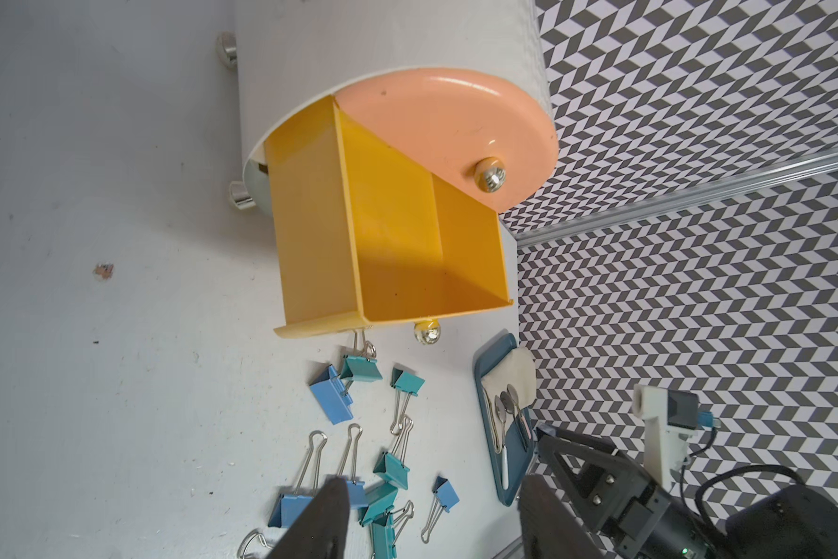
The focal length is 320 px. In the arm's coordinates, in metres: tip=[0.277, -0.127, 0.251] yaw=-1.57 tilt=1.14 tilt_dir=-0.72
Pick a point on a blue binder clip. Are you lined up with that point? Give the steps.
Blue binder clip: at (293, 503)
Going straight down, the gripper lands at: (146, 437)
Gap right in the image ≈ 0.117 m
Gap up in the image ≈ -0.062 m
Image right, in the arm's axes = (cos(yaw), sin(yaw)) = (cos(-1.57), sin(-1.57)) = (0.001, -1.000)
Image up, in the arm's axes = (-sin(yaw), cos(yaw)) = (1.000, 0.001)
Move = gap right × image right + gap up × image up = 0.117 × (0.001, -1.000) + (-0.062) × (1.000, 0.001) = (-0.062, -0.117) m
Goal = tip + move = (0.277, -0.127) + (-0.062, -0.117) = (0.215, -0.244) m
Distance to move = √((-0.062)² + (-0.117)²) = 0.132 m
Lined up (within 0.02 m)? 0.132 ≥ 0.02, so no
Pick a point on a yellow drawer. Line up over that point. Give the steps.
Yellow drawer: at (390, 246)
Going straight down, the gripper lands at: (146, 437)
Gap right in the image ≈ 0.133 m
Gap up in the image ≈ 0.159 m
Image right, in the arm's axes = (cos(yaw), sin(yaw)) = (cos(-1.57), sin(-1.57)) = (0.001, -1.000)
Image up, in the arm's axes = (-sin(yaw), cos(yaw)) = (1.000, 0.001)
Move = gap right × image right + gap up × image up = 0.133 × (0.001, -1.000) + 0.159 × (1.000, 0.001) = (0.159, -0.133) m
Goal = tip + move = (0.277, -0.127) + (0.159, -0.133) = (0.436, -0.260) m
Distance to move = √(0.159² + (-0.133)²) = 0.207 m
Already lined up (within 0.02 m)? 0.207 ≥ 0.02, so no
